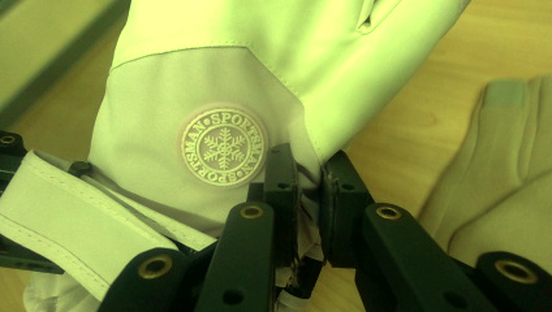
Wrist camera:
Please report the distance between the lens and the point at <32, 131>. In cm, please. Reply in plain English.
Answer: Maybe 22.5cm.
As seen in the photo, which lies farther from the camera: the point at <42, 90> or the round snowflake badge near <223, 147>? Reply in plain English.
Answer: I'd go with the point at <42, 90>.
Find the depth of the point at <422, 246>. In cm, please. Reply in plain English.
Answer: Approximately 5.8cm.
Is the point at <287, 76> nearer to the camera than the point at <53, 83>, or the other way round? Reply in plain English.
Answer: It's the point at <287, 76>.
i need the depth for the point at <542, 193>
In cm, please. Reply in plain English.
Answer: The camera is 14.6cm from the point at <542, 193>.
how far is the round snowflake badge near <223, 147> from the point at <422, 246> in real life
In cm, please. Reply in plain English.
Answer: About 5.8cm, straight-line.
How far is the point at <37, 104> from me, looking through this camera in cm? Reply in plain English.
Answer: It's 21.9cm away.
